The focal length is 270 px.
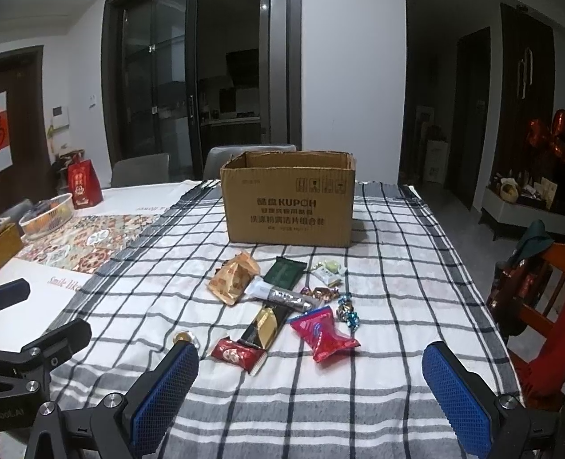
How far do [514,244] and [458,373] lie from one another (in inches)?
103.18

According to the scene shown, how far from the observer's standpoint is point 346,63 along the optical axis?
1310 mm

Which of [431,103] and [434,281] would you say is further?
[431,103]

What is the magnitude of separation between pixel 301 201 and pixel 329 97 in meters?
1.217

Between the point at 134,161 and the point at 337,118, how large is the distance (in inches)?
43.13

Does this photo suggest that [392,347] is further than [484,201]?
No

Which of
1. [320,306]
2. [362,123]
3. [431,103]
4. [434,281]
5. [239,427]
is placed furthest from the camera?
[431,103]

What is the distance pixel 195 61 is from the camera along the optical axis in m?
1.538

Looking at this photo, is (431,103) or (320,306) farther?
(431,103)

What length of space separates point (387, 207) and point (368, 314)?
1.320 feet

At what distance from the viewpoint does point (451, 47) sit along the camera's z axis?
2478 mm

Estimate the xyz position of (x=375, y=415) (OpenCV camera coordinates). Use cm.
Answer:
(8.7, 17.8, 20.8)

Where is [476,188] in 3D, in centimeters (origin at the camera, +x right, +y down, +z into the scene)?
(199.0, -48.9, 231.9)

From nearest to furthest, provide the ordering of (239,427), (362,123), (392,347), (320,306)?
(239,427) < (392,347) < (320,306) < (362,123)

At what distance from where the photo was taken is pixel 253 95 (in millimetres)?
3668

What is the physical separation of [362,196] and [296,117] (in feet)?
3.184

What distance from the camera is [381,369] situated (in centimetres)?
25.8

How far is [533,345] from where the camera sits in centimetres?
85.2

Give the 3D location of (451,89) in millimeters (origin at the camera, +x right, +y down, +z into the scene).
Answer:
(2131, -1940, 2764)

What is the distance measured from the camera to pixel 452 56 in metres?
2.525

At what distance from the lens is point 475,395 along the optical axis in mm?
58

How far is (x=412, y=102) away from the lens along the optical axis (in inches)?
125.39

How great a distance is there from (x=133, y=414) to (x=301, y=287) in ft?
1.151
